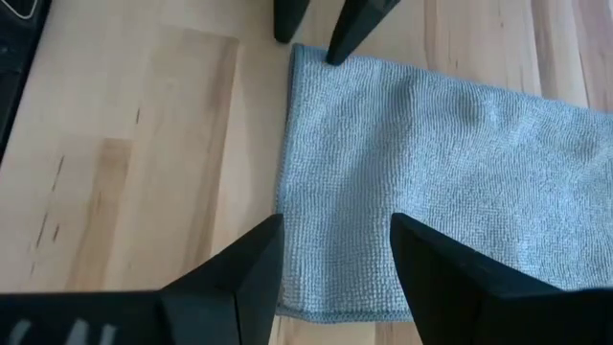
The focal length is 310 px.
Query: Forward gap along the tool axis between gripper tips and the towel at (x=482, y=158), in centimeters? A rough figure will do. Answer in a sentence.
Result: The gripper's remaining advance to be level with the towel at (x=482, y=158) is 10 cm.
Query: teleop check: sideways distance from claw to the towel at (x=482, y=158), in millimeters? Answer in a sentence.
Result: The lateral move that lines the hand up with the towel at (x=482, y=158) is 103 mm to the right.
